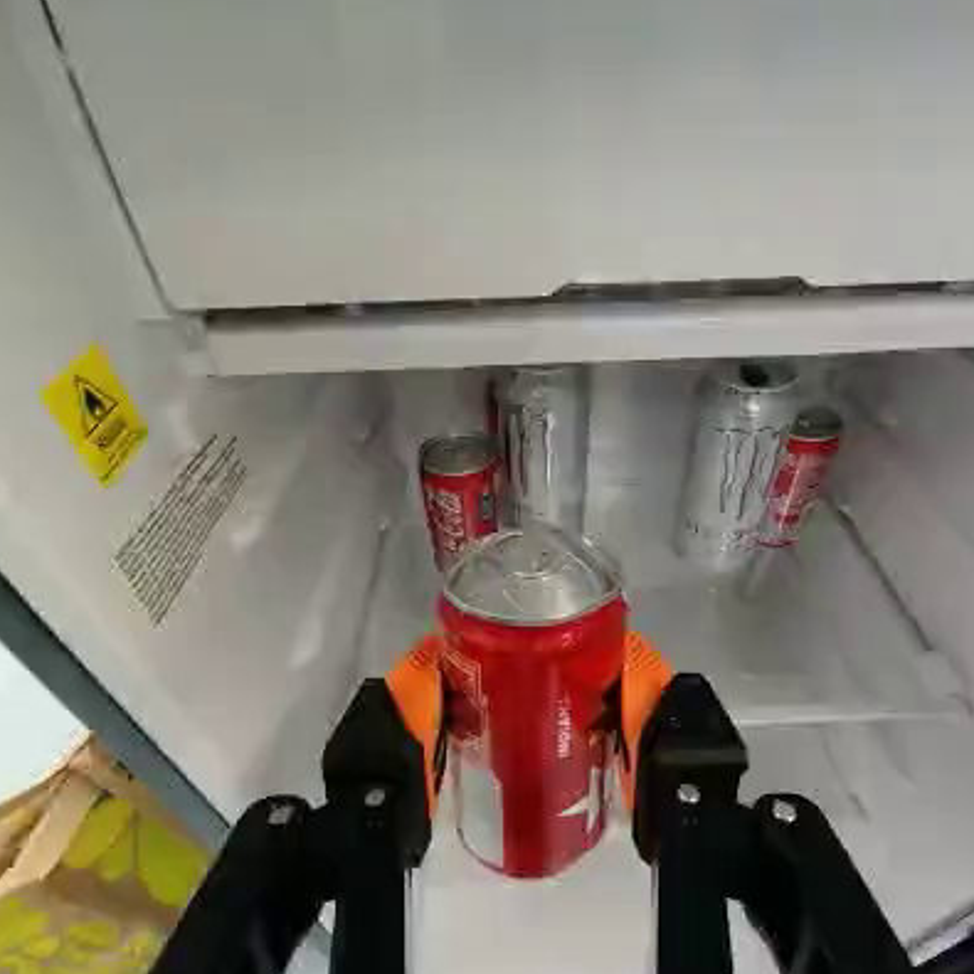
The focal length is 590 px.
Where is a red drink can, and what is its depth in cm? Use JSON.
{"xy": [812, 440], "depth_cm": 40.5}
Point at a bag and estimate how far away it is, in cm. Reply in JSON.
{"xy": [45, 901], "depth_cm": 45.3}
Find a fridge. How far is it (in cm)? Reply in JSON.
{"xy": [270, 193], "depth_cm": 16.3}
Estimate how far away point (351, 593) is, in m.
0.396
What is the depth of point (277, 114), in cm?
14.9
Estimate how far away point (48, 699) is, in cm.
85.9
